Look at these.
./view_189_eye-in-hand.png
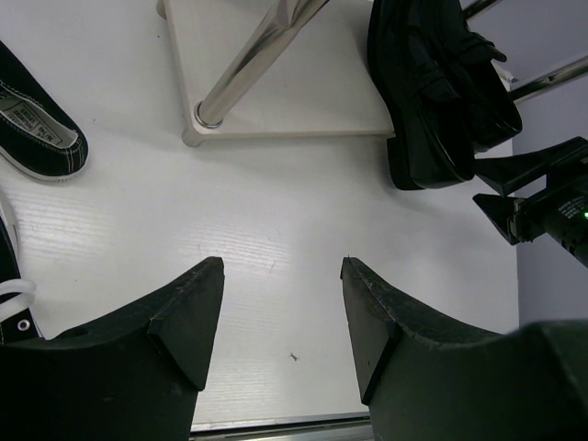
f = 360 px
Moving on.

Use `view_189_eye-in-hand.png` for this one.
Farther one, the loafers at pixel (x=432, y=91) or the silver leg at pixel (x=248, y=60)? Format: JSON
{"value": "loafers"}
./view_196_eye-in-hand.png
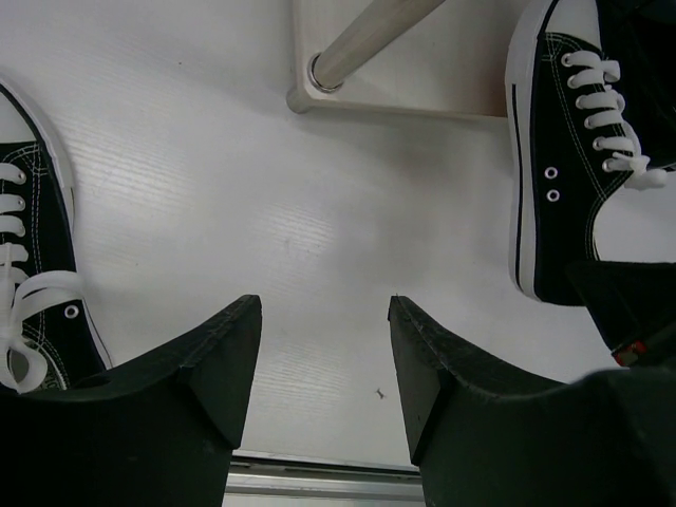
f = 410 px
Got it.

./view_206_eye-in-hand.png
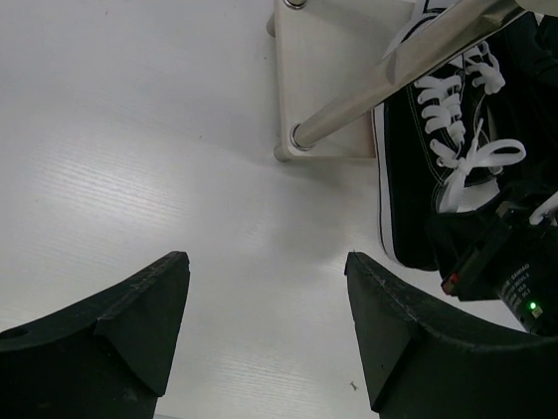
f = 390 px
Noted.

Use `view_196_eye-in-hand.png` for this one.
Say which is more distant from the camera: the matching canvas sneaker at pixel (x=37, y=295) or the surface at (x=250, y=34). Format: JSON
{"value": "surface at (x=250, y=34)"}
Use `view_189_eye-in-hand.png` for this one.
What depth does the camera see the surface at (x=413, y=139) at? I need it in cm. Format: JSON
{"value_cm": 48.8}
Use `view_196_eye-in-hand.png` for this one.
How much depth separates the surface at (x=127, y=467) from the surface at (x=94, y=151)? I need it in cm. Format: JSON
{"value_cm": 24.6}
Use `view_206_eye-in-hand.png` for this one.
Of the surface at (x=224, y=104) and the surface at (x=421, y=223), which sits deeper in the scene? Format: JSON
{"value": "surface at (x=224, y=104)"}
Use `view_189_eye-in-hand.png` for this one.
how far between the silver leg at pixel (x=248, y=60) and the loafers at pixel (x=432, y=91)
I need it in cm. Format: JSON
{"value_cm": 27.7}
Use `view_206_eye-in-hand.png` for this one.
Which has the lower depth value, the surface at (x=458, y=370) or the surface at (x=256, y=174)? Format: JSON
{"value": "surface at (x=458, y=370)"}
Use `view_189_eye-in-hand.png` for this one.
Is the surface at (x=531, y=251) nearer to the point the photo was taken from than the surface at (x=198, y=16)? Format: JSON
{"value": false}
